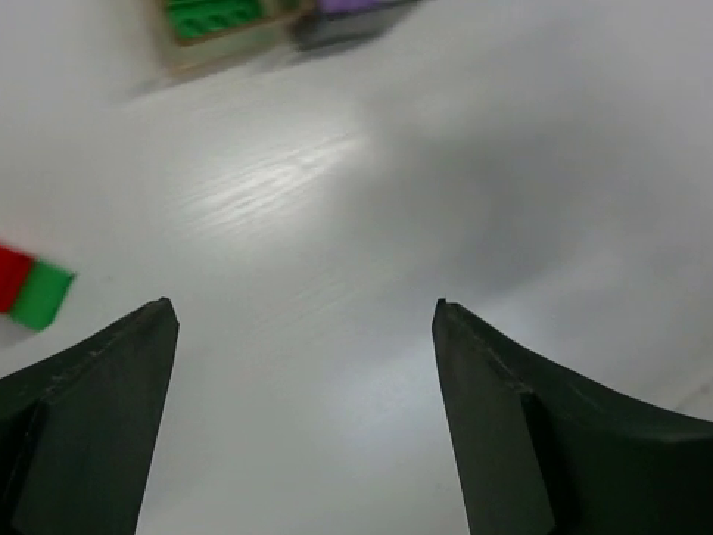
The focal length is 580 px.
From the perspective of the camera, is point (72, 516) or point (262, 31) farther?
point (262, 31)

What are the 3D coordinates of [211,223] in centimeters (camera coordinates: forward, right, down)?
(35.2, -9.0, -2.7)

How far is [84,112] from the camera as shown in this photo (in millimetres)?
326

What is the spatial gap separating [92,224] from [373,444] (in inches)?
8.90

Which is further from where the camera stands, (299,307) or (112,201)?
(299,307)

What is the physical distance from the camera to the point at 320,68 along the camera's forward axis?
37.8cm

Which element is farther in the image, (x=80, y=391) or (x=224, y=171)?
(x=224, y=171)

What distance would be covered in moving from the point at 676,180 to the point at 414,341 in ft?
0.900

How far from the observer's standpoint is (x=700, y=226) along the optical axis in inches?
19.64

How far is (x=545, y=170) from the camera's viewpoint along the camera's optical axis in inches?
17.40

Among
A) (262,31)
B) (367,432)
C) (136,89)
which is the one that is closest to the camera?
(136,89)

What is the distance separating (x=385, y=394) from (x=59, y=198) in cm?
23.8

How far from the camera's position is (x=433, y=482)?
40.5 cm

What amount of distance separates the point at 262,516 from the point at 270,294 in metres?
0.138

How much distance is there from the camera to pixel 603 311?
18.09 inches

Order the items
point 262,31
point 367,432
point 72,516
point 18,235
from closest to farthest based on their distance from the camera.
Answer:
point 72,516, point 18,235, point 262,31, point 367,432

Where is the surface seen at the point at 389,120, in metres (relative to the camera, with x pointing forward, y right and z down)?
(0.396, 0.022, -0.102)

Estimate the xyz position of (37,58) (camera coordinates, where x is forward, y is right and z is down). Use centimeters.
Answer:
(31.6, -18.4, -12.0)

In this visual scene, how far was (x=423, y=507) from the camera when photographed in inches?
15.81

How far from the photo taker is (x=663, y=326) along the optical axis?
1.580 ft

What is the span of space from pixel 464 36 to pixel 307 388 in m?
0.274

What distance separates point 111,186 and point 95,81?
0.063 m

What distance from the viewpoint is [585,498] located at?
0.067 meters
